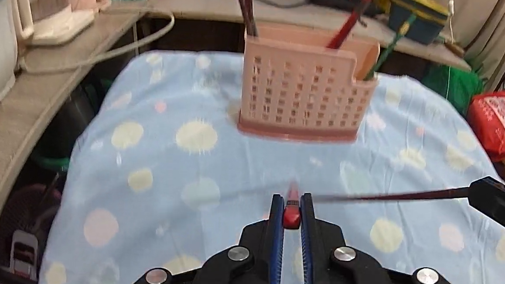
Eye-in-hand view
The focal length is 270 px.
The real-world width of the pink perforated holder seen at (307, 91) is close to 0.177 m.
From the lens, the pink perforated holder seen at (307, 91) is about 0.344 m away.
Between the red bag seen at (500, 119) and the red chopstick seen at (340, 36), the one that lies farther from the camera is the red bag.
